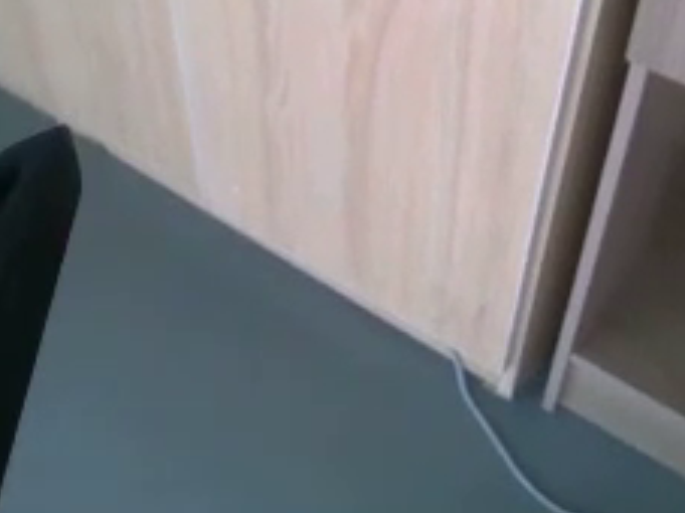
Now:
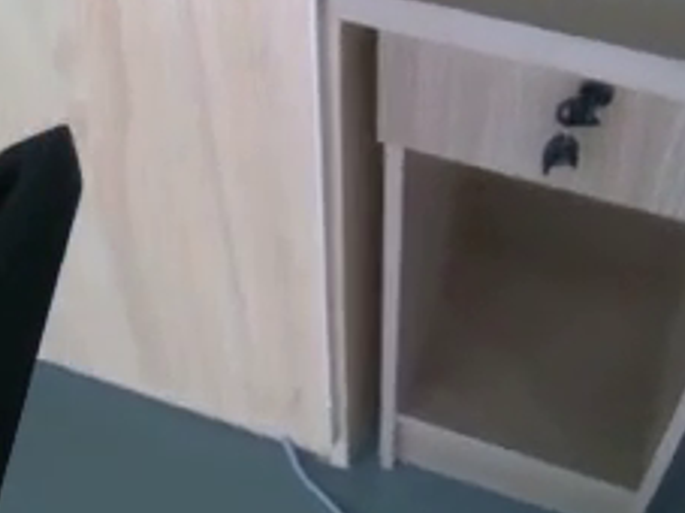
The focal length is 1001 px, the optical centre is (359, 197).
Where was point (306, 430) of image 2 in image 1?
[481, 350]
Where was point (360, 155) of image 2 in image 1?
[604, 72]
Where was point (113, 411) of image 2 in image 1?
[303, 299]
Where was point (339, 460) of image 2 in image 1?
[504, 389]
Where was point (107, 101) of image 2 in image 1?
out of view
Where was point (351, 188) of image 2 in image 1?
[586, 106]
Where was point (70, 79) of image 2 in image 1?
out of view
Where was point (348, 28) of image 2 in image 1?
out of view
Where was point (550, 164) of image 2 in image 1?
out of view
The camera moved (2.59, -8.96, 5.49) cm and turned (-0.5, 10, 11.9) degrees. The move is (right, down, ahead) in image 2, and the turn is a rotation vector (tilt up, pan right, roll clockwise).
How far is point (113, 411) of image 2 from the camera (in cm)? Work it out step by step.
Same point in image 1: (303, 299)
Lens distortion: small
With the camera's turn undone = (303, 299) rotated by (0.5, -10, -11.9) degrees = (148, 320)
Shift in y = 320 − 411 = -91 px
Pixels from centre = 320 − 197 = 123 px
Depth = (focal length × move down − pixels from centre × move ahead) / shift = (1001 × (-8.96) − 123 × 5.49) / (-91) = (-8968.96 − 675.27) / (-91) = -9644.23 / (-91) = 106.0 cm
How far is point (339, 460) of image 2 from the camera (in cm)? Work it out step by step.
Same point in image 1: (504, 389)
Lens distortion: small
With the camera's turn undone = (504, 389) rotated by (0.5, -10, -11.9) degrees = (364, 362)
Shift in y = 362 − 460 = -98 px
Pixels from centre = 362 − 197 = 165 px
Depth = (focal length × move down − pixels from centre × move ahead) / shift = (1001 × (-8.96) − 165 × 5.49) / (-98) = (-8968.96 − 905.85) / (-98) = -9874.81 / (-98) = 100.8 cm
